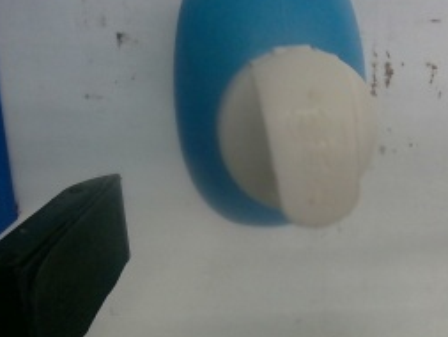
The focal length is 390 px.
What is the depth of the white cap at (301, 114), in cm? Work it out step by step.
True size ≈ 3.1 cm
Opposite edges: (273, 207), (320, 53)
Size in the image = sqrt((320 - 273)^2 + (207 - 53)^2) = 161 px
Distance = focal length * true size / size in the image = 390 * 3.1 / 161 = 7.5 cm
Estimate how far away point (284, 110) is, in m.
0.069
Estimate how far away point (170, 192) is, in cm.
27.1
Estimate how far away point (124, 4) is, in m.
0.235
